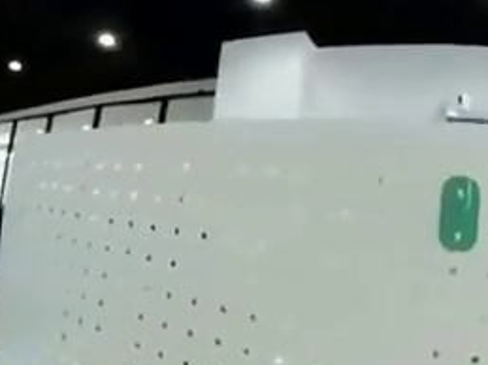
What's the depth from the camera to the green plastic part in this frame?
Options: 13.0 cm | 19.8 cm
19.8 cm

